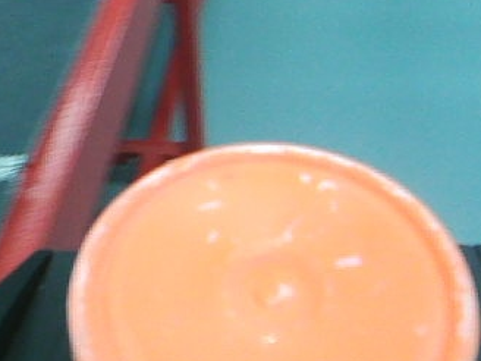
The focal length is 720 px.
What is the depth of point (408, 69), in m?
1.853
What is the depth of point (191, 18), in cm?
125.9
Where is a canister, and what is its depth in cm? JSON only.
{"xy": [272, 304], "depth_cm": 8.8}
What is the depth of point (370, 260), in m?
0.094
